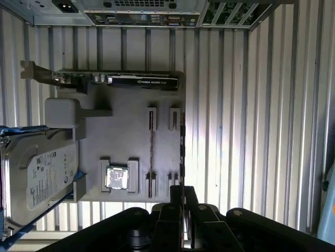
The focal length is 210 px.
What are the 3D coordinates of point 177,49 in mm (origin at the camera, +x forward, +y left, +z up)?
(331, -15, 126)

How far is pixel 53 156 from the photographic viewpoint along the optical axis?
264mm

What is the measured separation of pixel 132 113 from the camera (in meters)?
0.334

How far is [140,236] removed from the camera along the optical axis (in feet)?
0.332

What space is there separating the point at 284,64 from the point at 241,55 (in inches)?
2.80

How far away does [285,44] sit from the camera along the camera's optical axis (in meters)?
0.333

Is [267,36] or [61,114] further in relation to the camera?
[267,36]

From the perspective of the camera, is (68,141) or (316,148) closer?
(68,141)

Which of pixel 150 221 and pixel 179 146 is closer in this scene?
pixel 150 221

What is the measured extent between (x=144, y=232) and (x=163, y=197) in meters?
0.251

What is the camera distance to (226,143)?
34.5 centimetres

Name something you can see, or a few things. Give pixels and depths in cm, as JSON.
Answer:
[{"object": "ram", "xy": [150, 152], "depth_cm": 33.6}, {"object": "card", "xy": [141, 81], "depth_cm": 25.8}, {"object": "tray", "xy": [126, 131], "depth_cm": 33.6}, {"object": "drive", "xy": [37, 179], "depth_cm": 23.4}, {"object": "CPU", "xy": [116, 178], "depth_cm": 33.1}]

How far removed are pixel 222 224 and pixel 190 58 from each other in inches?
11.25

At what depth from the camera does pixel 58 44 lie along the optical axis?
13.04 inches

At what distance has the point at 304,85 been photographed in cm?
34.0

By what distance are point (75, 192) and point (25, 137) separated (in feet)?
0.413

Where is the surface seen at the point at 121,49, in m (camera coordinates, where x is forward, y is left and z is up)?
(0.331, 0.074, 0.126)

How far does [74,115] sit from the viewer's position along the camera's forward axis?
19.9 centimetres
